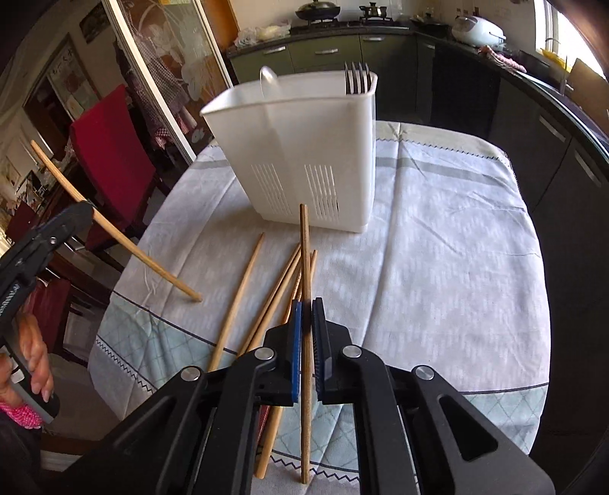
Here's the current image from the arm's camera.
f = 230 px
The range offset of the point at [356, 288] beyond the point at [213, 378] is fourteen centimetres.
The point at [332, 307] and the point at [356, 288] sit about three centimetres from each other.
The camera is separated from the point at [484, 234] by twenty-one centimetres.
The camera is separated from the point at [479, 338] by sixteen centimetres.
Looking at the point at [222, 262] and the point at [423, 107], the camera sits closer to the point at [222, 262].
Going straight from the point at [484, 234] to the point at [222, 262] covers thirty centimetres.
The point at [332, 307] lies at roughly twenty-one centimetres from the camera.
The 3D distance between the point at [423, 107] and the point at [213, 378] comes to one hundred eighty-seven centimetres.
